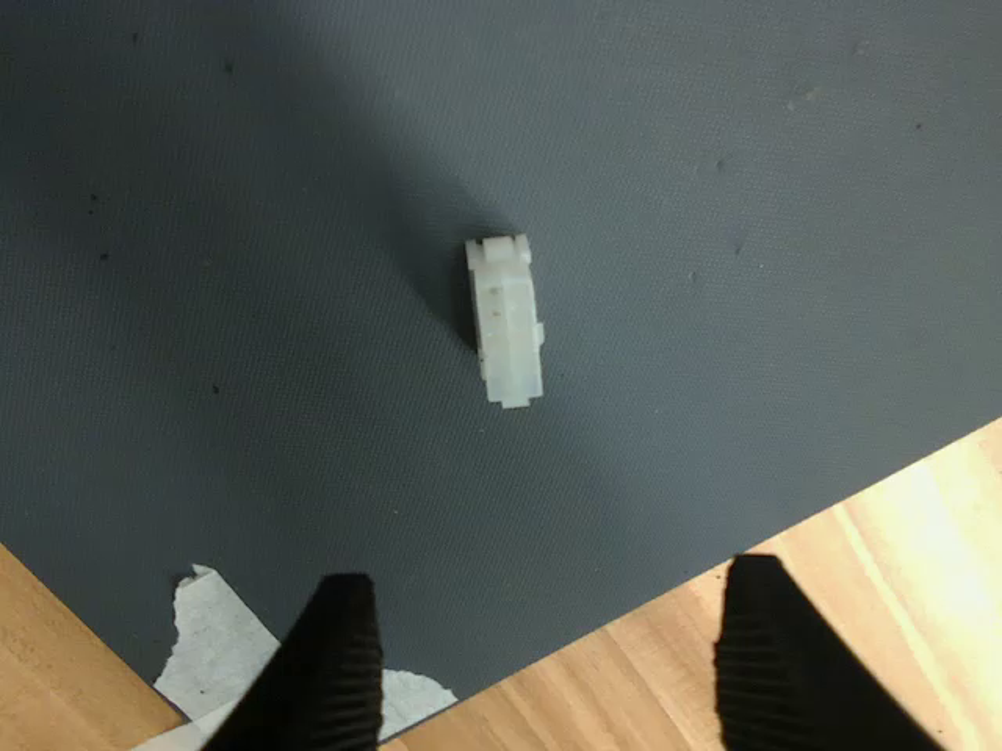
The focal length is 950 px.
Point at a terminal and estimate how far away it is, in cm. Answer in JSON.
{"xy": [504, 321], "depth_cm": 16.6}
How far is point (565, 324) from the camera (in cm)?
18.5
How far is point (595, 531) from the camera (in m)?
0.205
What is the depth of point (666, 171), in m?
0.174
